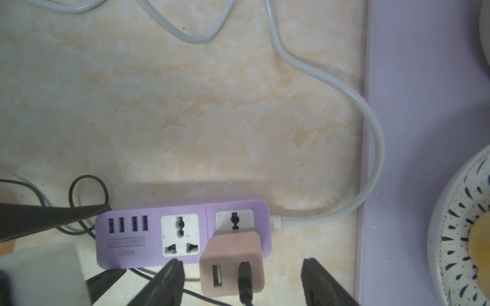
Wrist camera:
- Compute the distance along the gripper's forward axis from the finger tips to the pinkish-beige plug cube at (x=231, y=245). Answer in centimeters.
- 2.0 cm
